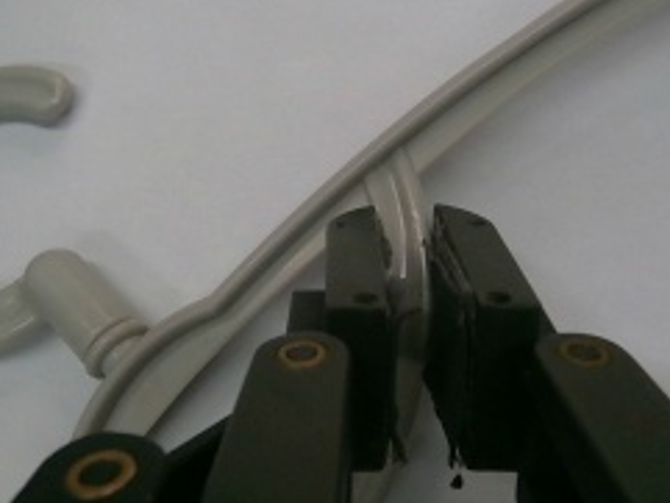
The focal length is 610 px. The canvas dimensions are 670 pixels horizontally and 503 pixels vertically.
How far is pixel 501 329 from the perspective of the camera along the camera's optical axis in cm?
7.3

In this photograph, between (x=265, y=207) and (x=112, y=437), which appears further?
(x=265, y=207)

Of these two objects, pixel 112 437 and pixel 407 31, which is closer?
pixel 112 437

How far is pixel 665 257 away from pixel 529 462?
0.06 m

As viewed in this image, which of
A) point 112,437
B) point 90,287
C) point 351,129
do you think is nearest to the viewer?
point 112,437

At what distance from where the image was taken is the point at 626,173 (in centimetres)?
11.4

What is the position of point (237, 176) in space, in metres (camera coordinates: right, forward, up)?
(-0.020, 0.127, 0.016)

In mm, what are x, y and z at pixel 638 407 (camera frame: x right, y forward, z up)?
(31, 61, -16)

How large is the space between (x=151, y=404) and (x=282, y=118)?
0.208 ft

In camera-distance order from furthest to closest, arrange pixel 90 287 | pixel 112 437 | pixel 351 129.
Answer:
pixel 351 129, pixel 90 287, pixel 112 437

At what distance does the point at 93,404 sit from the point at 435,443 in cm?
5.3

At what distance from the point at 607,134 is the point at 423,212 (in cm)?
4.8

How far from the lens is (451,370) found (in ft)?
0.26

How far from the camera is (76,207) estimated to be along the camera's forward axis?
0.13 metres

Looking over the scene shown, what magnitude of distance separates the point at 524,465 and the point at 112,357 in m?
0.06

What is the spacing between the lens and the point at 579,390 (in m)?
0.06

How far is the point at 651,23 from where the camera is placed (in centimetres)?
11.7

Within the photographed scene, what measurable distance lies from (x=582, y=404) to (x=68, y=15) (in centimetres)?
14.1

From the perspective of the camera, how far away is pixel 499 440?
76mm

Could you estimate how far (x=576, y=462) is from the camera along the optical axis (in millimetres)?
58

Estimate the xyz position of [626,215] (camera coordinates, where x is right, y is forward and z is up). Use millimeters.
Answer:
(55, 112, 7)

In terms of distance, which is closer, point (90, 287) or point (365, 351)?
point (365, 351)

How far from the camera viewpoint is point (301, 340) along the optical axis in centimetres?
7.3
